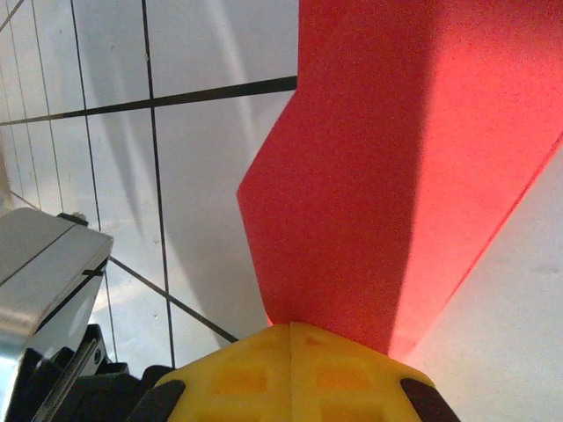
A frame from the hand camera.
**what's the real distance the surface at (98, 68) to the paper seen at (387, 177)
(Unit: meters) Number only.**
0.206

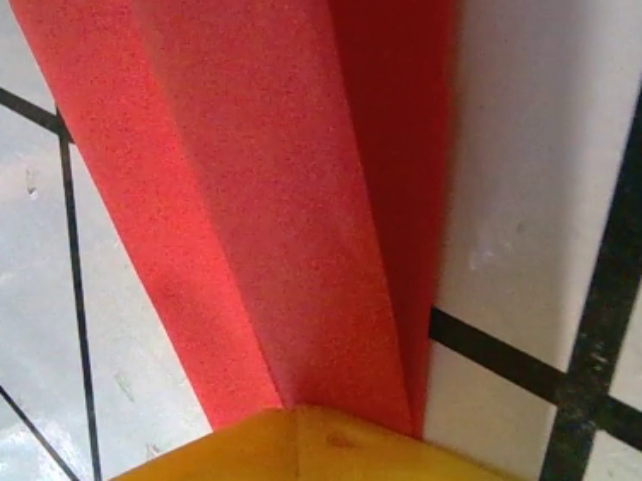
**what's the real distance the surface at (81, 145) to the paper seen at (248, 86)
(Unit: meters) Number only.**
0.050

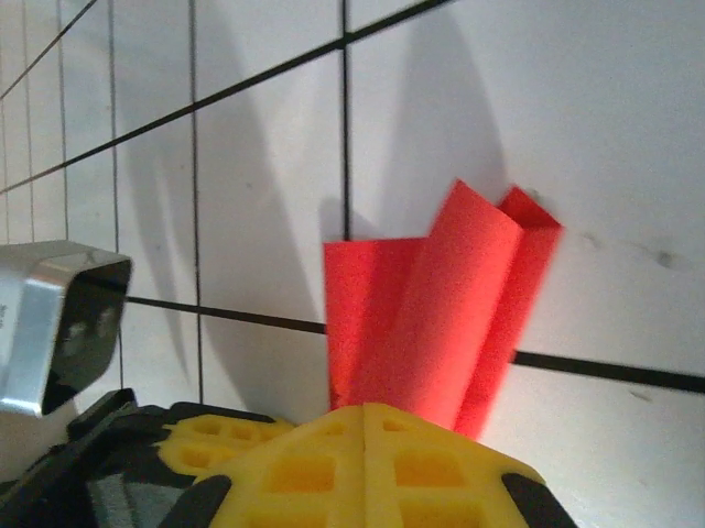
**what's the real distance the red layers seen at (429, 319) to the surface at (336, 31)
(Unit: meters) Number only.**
0.104

